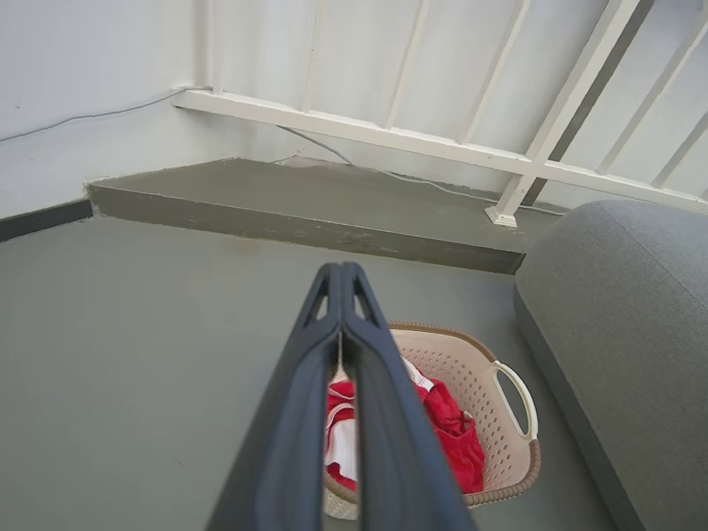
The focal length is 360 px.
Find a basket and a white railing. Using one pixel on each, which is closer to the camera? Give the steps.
Basket: pixel (448, 355), depth ~ 53.1 cm
White railing: pixel (529, 164), depth ~ 88.1 cm
Compare the depths: 53.1 < 88.1
Answer: basket
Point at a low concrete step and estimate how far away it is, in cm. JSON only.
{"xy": [313, 203], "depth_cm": 85.8}
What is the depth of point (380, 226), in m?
0.842
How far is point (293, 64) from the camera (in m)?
0.910
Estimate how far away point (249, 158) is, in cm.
99.2
